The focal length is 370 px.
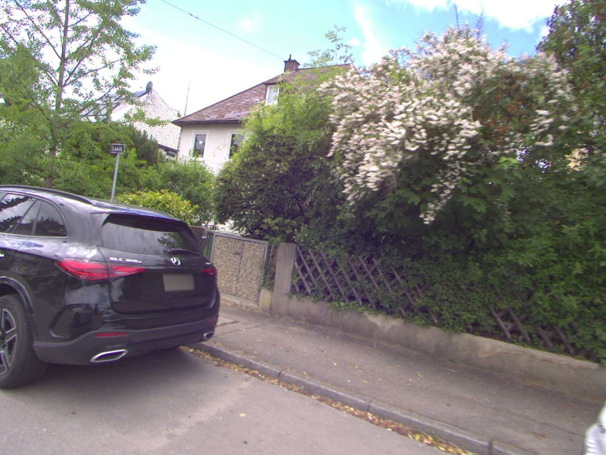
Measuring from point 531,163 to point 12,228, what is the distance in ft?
19.4

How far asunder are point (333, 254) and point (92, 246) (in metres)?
3.56

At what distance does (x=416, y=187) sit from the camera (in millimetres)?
5145

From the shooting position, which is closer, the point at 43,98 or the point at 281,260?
the point at 281,260

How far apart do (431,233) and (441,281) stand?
623 mm

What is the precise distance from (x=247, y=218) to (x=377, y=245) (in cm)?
236

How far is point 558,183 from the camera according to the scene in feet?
14.3

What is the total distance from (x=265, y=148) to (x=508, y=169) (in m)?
3.85

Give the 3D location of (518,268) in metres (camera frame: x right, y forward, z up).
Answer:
(2.63, 4.63, -0.48)

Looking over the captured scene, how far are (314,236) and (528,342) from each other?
3262mm

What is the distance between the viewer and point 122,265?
2991mm

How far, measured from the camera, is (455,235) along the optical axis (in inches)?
198

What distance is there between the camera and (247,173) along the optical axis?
21.2 ft

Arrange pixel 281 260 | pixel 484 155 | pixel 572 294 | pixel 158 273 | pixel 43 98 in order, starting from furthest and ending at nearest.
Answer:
pixel 43 98 → pixel 281 260 → pixel 572 294 → pixel 484 155 → pixel 158 273

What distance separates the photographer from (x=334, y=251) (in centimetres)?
609

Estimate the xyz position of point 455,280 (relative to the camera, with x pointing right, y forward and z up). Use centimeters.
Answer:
(203, 502, -67)

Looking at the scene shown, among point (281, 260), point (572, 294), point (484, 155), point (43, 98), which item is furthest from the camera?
point (43, 98)

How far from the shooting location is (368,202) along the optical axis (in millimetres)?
5301

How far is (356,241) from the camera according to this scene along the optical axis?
5.96 metres

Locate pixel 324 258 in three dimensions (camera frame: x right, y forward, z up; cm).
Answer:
(33, 594, -47)

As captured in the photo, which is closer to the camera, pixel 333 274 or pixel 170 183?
pixel 333 274

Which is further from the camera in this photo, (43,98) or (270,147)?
(43,98)

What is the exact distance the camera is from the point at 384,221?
486 centimetres
